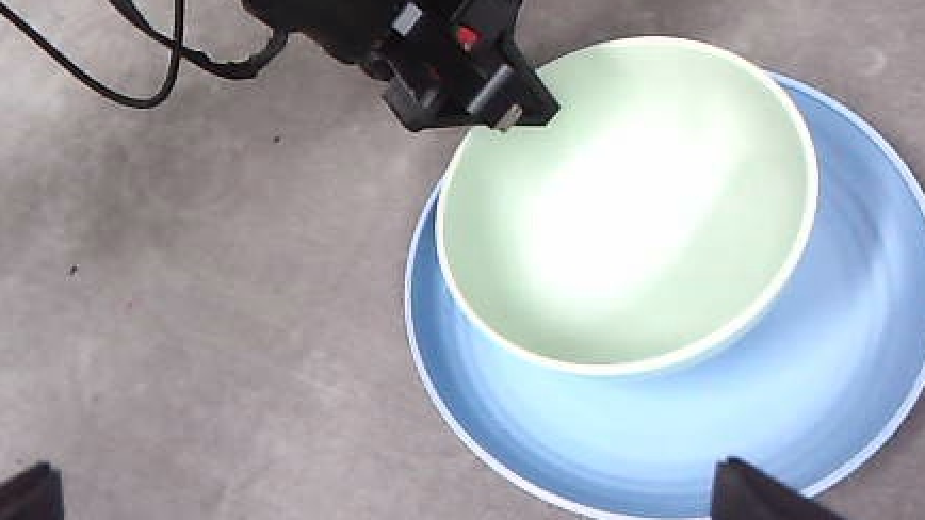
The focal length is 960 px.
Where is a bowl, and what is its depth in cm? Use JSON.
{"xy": [625, 205], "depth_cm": 39.9}
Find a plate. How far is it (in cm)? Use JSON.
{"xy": [851, 369], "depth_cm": 35.4}
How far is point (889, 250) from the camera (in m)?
0.367
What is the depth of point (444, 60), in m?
0.353
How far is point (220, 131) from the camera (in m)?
0.502
